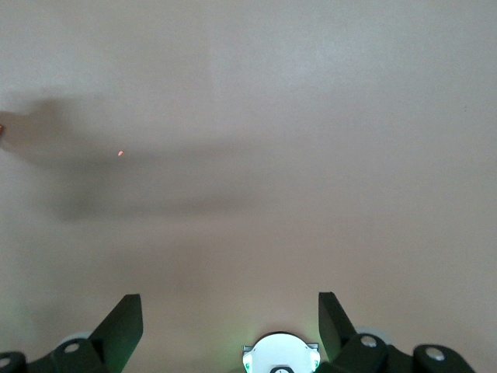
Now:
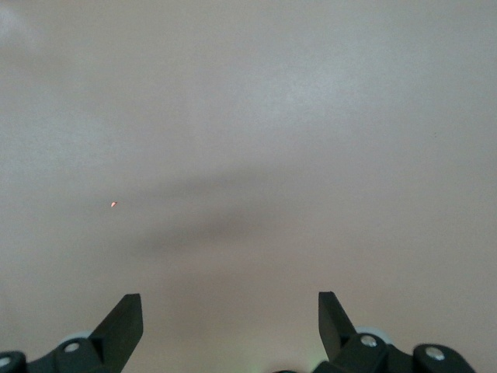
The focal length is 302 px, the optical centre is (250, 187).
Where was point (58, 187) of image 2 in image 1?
[62, 130]
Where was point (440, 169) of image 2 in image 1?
[464, 147]
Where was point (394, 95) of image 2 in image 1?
[430, 64]
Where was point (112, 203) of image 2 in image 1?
[120, 152]
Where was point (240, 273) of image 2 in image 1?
[246, 235]
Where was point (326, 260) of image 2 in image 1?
[335, 229]
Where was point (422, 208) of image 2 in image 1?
[438, 186]
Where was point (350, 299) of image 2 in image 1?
[353, 269]
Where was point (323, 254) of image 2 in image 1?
[332, 223]
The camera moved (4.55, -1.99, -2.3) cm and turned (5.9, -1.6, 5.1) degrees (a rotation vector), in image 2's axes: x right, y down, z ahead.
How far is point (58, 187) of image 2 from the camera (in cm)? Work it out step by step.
Same point in image 1: (62, 130)
Lens distortion: small
With the camera's turn undone = (62, 130) rotated by (-5.9, 1.6, -5.1) degrees = (73, 178)
Shift in x = 73 - 58 = 15 px
Pixels from centre = 73 - 250 = -177 px
Depth = (focal length × move right - pixels from centre × move ahead) / shift = (302 × 4.55 - (-177) × (-2.3)) / 15 = (1374.1 - 407.1) / 15 = 967 / 15 = 64.5 cm
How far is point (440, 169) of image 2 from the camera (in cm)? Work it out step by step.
Same point in image 1: (464, 147)
Lens distortion: small
With the camera's turn undone = (464, 147) rotated by (-5.9, 1.6, -5.1) degrees = (471, 158)
Shift in x = 471 - 440 = 31 px
Pixels from centre = 471 - 250 = 221 px
Depth = (focal length × move right - pixels from centre × move ahead) / shift = (302 × 4.55 - 221 × (-2.3)) / 31 = (1374.1 - (-508.3)) / 31 = 1882.4 / 31 = 60.7 cm
